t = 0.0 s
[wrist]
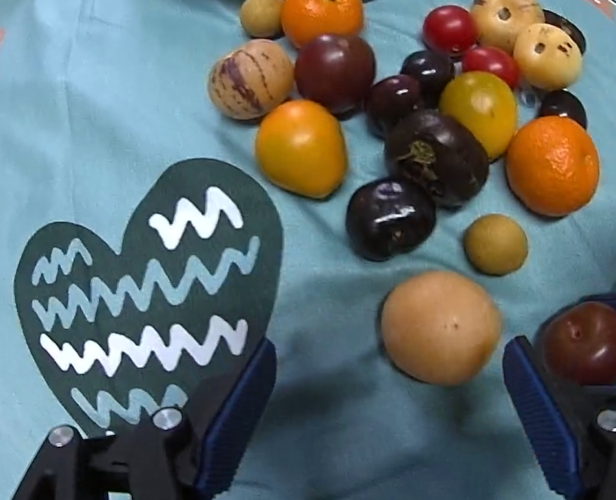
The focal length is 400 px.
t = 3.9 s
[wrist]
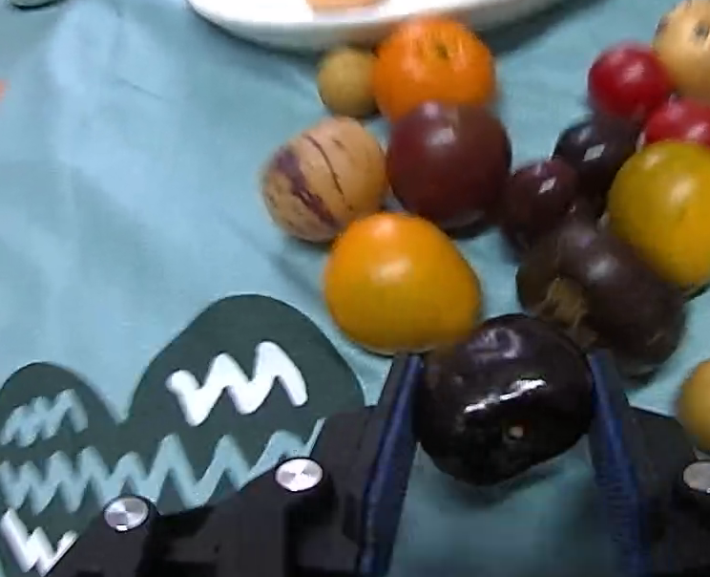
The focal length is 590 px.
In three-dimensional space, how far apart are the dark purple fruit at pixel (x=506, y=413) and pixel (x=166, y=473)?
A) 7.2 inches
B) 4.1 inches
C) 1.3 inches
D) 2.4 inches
B)
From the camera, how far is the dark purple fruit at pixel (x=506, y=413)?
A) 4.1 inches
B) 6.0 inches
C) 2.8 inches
A)
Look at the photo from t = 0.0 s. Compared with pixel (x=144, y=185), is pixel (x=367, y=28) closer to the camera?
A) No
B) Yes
A)
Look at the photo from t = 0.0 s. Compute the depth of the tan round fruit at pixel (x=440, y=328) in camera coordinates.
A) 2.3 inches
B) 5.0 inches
B)
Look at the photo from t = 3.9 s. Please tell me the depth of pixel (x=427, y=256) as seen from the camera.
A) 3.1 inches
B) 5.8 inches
B)
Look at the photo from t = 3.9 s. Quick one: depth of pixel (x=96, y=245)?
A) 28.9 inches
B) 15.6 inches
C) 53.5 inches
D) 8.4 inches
D)
